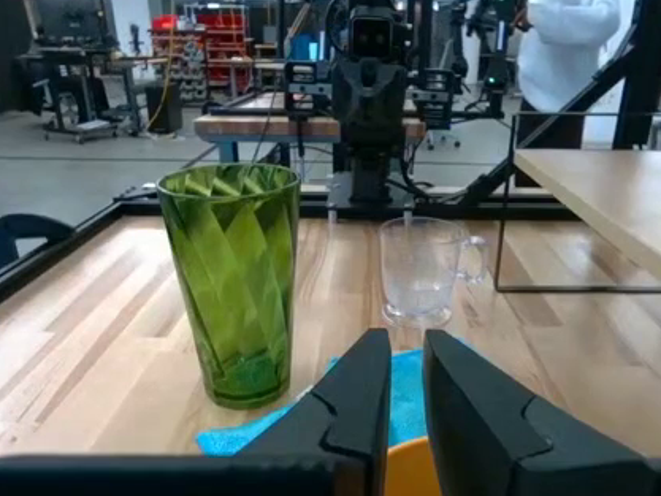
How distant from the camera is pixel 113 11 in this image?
4681 mm

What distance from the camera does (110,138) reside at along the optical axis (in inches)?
205.81

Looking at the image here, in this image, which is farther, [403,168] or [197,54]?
[197,54]

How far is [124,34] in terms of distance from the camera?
4771 mm

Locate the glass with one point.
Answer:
(420, 274)

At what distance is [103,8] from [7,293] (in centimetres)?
487.3

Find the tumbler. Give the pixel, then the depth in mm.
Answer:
[233,286], 332 mm

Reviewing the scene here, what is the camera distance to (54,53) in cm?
466.9

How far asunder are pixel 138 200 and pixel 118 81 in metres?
5.03

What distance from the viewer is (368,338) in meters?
0.10

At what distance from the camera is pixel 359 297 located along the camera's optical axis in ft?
1.72

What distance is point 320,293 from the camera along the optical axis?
531mm

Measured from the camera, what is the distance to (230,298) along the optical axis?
0.34 meters

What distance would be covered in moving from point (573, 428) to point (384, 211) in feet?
2.23

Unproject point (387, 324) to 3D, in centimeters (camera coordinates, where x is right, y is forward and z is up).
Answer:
(5.3, 47.1, -7.0)

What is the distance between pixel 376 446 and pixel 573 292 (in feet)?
1.71

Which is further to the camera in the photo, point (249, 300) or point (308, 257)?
point (308, 257)

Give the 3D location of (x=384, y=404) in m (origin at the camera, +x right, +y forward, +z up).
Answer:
(0.008, 0.075, -0.023)

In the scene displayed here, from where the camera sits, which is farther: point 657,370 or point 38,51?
point 38,51
